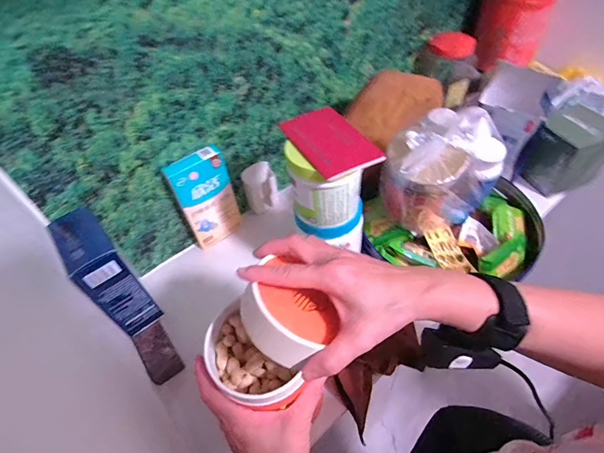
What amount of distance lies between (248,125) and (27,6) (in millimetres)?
318

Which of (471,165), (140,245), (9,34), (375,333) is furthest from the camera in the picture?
(140,245)

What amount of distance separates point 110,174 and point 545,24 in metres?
0.908

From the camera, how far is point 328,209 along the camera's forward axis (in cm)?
44.6

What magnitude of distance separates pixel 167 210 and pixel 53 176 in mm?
174

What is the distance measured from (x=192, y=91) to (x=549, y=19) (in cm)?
76.5

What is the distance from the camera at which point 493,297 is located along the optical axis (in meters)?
0.285

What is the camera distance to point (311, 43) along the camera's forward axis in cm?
59.3

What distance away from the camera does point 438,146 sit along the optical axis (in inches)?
17.44

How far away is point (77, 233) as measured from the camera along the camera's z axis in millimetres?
443

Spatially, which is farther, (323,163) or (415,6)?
(415,6)

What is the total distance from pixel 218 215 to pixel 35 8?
0.366 meters

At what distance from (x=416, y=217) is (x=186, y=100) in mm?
373

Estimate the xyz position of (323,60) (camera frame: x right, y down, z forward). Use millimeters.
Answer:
(40, -301, 634)

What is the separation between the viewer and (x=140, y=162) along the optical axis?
0.512 meters

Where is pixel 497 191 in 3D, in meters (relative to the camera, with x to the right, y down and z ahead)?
(0.336, -0.060, 0.599)

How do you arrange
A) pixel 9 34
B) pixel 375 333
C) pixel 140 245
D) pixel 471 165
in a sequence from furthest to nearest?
pixel 140 245 → pixel 471 165 → pixel 9 34 → pixel 375 333

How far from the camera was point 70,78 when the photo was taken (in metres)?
0.400

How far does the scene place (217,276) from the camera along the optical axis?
0.644 m

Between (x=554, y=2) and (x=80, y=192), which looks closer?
(x=80, y=192)

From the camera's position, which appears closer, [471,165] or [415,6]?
[471,165]

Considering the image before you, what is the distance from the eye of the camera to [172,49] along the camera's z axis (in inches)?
18.01

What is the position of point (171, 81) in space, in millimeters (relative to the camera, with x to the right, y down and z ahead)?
(-180, -199, 478)
